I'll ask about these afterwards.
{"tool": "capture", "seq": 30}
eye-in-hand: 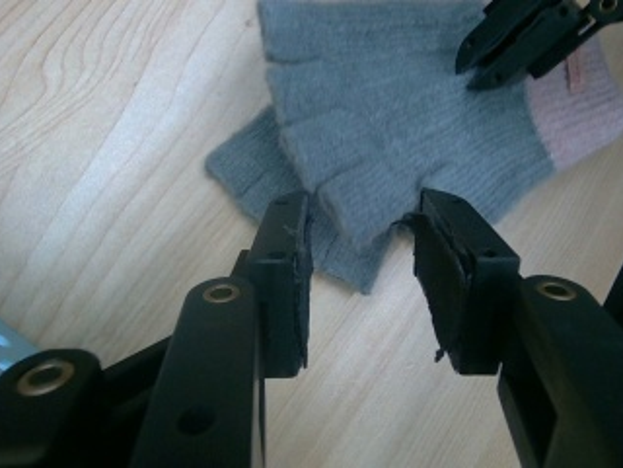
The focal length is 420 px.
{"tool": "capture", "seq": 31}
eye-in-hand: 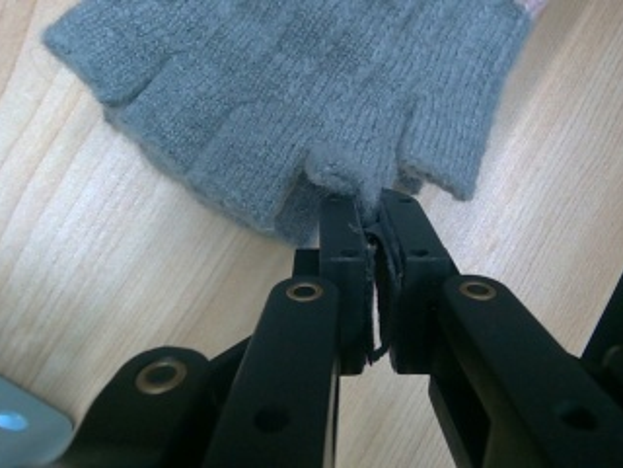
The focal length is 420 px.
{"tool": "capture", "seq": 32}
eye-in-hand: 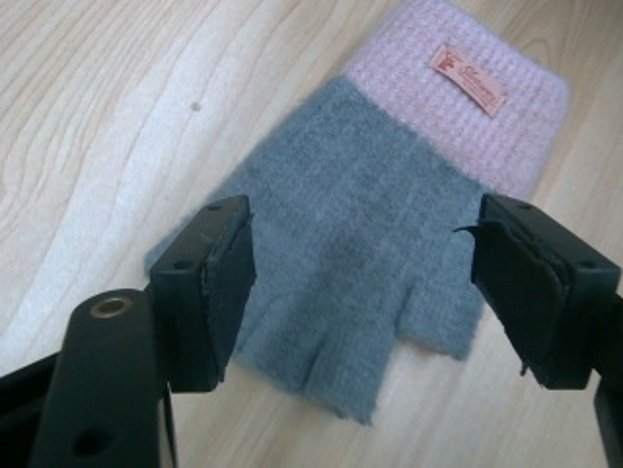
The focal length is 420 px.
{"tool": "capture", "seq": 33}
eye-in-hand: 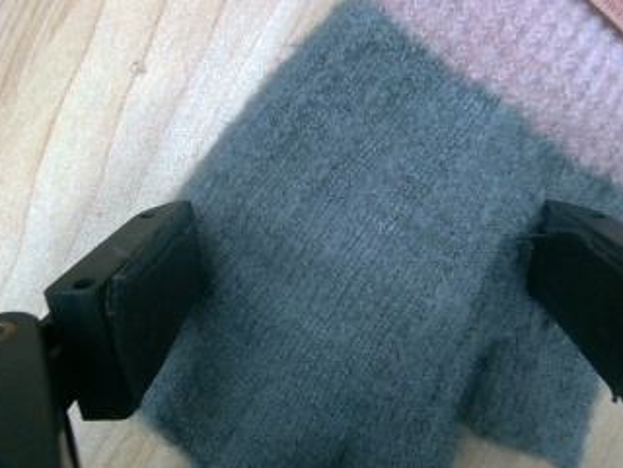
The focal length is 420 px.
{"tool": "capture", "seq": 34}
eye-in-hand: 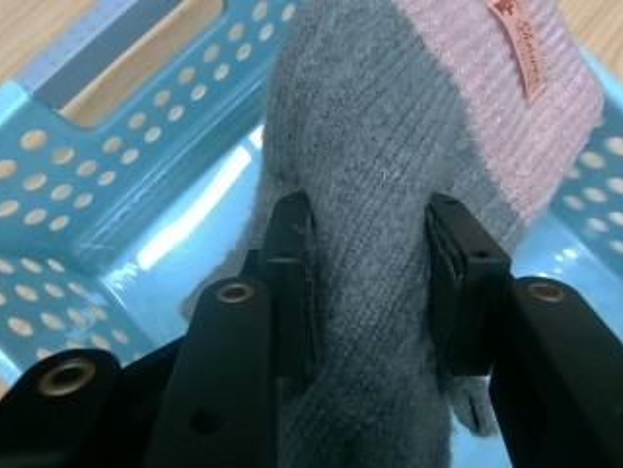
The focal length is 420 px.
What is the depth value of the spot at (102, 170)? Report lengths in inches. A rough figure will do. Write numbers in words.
eight inches
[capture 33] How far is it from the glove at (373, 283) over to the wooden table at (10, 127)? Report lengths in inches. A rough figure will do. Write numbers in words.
four inches
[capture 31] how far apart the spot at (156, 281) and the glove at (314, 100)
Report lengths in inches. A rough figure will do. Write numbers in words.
three inches
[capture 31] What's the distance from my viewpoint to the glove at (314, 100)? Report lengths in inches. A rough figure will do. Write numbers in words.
five inches
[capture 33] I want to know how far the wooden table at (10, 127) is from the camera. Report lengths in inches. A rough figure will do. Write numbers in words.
five inches
